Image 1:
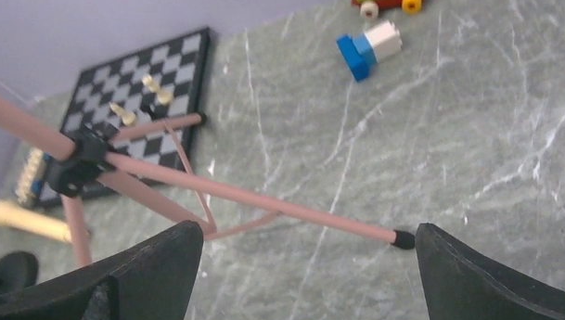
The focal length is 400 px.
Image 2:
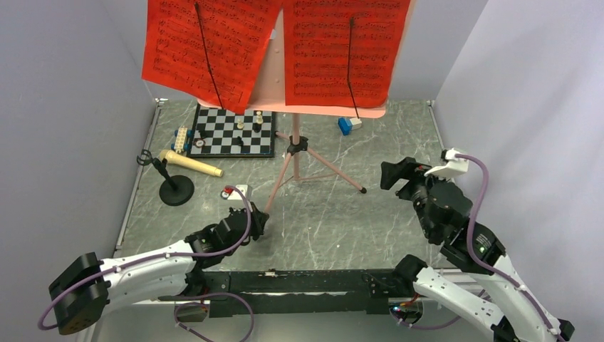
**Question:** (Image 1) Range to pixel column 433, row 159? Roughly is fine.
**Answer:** 46 centimeters.

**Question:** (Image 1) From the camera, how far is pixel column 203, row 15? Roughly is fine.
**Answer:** 75 centimeters.

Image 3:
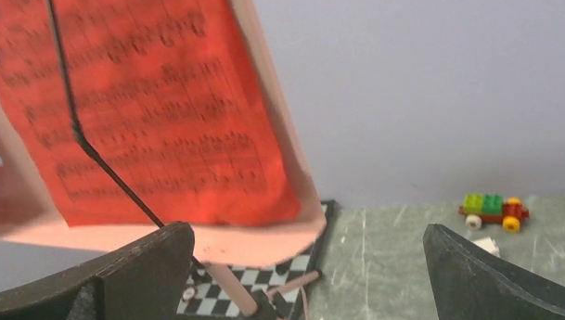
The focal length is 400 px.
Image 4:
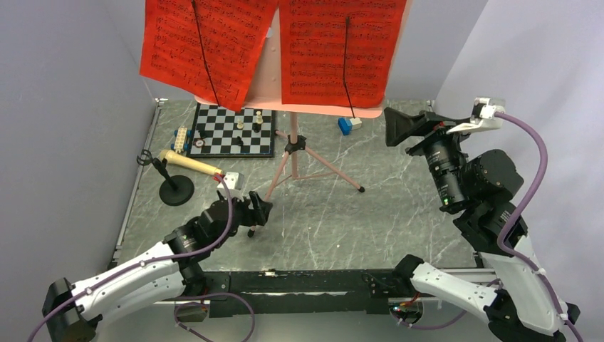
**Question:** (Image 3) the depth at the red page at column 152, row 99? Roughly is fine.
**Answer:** 23 centimeters.

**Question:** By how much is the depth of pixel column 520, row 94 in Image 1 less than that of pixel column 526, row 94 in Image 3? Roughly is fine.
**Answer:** 16 centimeters.

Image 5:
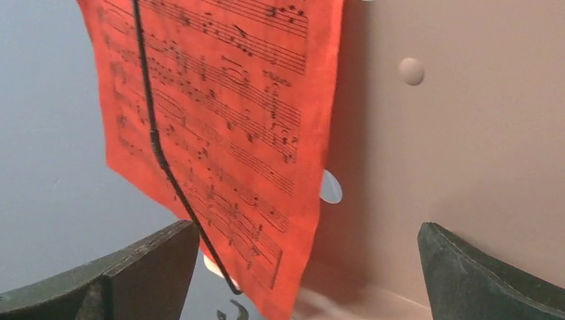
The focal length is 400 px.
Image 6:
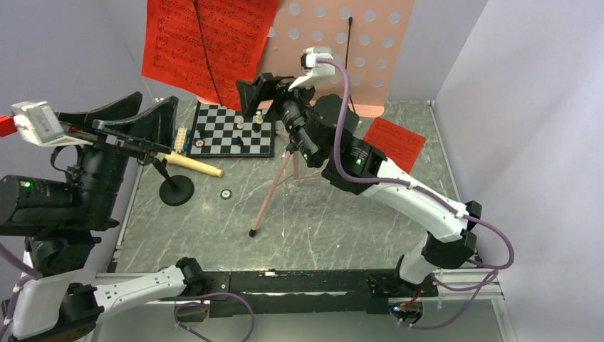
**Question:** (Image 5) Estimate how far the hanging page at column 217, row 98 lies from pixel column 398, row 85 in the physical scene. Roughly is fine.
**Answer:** 10 centimeters.

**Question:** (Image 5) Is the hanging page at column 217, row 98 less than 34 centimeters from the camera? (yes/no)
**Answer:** Yes.

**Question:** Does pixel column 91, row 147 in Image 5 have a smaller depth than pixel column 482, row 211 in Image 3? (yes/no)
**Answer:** Yes.

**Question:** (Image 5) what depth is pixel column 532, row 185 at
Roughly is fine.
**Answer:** 11 centimeters.

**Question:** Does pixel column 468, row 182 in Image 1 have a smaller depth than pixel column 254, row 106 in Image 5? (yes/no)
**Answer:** No.

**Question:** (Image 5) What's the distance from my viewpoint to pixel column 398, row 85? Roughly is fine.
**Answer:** 13 centimeters.

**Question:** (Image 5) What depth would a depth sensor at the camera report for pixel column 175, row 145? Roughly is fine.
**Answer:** 24 centimeters.

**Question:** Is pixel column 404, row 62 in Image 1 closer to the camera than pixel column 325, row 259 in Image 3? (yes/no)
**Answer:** Yes.

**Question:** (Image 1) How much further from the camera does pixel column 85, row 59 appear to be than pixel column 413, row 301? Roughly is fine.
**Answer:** 47 centimeters.

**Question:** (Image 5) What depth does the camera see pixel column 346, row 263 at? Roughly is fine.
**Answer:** 20 centimeters.

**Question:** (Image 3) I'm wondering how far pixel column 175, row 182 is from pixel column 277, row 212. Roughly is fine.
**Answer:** 7 centimeters.

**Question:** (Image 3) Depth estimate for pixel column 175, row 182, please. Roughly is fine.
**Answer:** 25 centimeters.

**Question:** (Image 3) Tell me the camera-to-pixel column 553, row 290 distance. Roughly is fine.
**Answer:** 8 centimeters.

